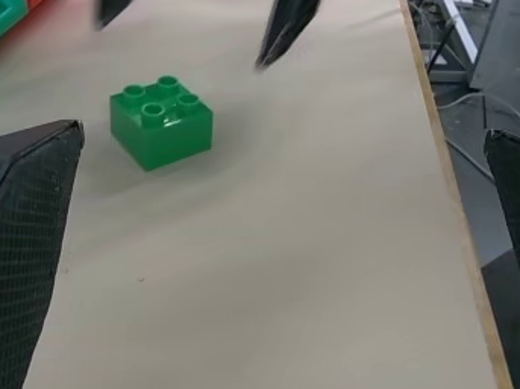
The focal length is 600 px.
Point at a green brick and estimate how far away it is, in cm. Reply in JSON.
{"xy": [159, 120], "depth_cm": 23.3}
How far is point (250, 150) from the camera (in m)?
0.259
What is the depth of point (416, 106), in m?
0.303
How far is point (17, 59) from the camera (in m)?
0.305
